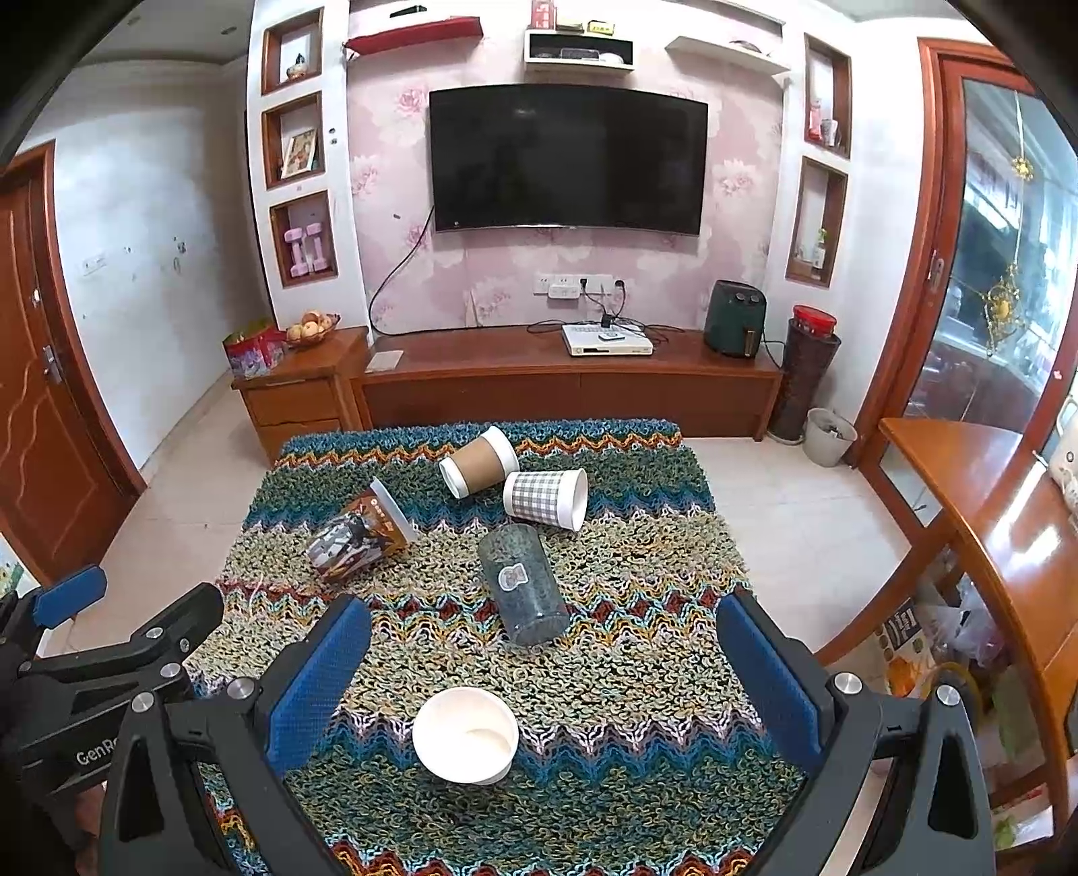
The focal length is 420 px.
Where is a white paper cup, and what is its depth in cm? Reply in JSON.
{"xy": [544, 497], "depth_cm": 45.4}
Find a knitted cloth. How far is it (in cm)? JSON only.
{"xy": [645, 767], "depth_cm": 28.1}
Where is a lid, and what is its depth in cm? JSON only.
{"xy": [817, 321], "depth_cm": 134.9}
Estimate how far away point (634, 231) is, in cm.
148.1
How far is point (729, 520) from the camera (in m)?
1.370
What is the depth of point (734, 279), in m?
1.614
